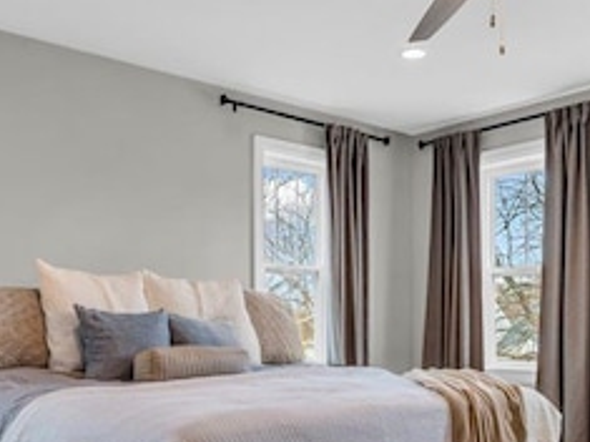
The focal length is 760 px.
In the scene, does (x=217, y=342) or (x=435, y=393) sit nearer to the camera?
(x=435, y=393)

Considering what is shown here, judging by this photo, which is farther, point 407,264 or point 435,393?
point 407,264

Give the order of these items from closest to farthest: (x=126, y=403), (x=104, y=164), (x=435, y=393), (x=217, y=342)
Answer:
1. (x=126, y=403)
2. (x=435, y=393)
3. (x=217, y=342)
4. (x=104, y=164)

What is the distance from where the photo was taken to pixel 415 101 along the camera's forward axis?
5.42 meters

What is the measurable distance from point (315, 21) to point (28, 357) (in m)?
2.19

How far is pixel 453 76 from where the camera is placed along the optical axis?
485 centimetres

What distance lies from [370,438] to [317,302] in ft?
9.88

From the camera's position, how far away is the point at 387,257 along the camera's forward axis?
612cm

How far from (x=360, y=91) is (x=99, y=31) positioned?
1.76 m

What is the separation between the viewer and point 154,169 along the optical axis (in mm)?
4784

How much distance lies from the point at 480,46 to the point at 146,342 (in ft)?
8.00

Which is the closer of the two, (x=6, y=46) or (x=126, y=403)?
(x=126, y=403)

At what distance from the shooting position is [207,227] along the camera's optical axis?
4962mm

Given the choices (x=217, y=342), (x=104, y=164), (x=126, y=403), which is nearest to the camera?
(x=126, y=403)

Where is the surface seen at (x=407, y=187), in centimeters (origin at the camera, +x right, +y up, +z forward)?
(94, 26, 630)

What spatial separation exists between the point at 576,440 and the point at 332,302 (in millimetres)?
1957

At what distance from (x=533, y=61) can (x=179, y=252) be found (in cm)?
242

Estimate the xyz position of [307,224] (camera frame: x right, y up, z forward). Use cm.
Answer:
(11, -5, 567)

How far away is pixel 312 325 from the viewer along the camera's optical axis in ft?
18.3

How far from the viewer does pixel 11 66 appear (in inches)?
169

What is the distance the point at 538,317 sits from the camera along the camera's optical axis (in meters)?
5.25

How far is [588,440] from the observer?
4.58 m

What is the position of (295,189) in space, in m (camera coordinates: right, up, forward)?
(0.01, 0.21, 5.64)
